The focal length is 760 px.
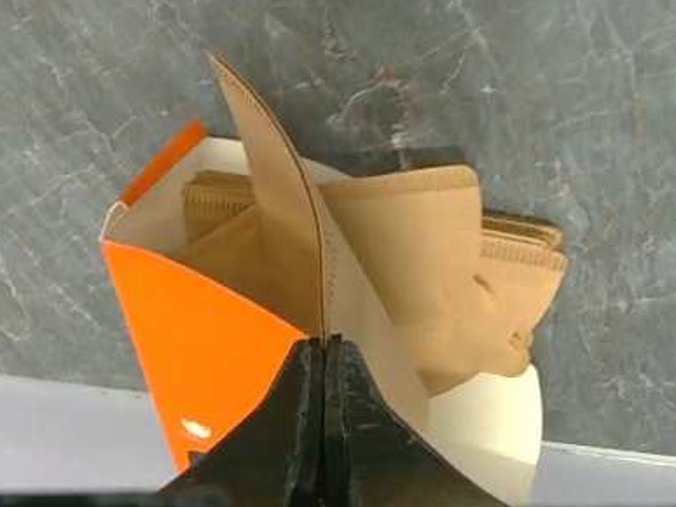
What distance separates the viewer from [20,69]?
245 mm

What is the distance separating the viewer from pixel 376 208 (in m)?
0.229

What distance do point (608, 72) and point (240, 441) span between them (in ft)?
0.484

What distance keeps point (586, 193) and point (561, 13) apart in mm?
55

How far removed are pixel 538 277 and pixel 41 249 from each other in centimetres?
19.4

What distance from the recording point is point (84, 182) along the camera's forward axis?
0.891 ft

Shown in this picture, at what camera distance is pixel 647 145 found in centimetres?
20.5

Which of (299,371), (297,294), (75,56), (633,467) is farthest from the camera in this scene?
(633,467)

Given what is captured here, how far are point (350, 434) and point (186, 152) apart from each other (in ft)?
0.508

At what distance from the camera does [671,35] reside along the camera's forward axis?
0.184 meters

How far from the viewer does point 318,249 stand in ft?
0.664

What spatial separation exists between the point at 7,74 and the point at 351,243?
12.7cm

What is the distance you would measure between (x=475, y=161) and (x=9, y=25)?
0.150 meters

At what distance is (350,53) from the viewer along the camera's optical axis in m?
0.210

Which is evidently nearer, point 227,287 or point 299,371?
point 299,371

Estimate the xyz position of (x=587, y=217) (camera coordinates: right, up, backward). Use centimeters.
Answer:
(7.4, 1.1, -22.5)

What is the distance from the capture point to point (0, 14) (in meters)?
0.232

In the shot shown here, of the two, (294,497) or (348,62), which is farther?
(348,62)

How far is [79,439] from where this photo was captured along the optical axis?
0.417m

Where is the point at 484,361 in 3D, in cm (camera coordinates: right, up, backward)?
(5.1, -3.8, -26.3)

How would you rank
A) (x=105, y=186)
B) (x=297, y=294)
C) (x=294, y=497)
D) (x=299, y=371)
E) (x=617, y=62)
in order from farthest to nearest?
(x=105, y=186) > (x=297, y=294) > (x=617, y=62) > (x=299, y=371) > (x=294, y=497)

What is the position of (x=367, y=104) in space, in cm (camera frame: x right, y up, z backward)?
(0.9, 4.3, -21.9)

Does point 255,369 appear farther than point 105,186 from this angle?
No
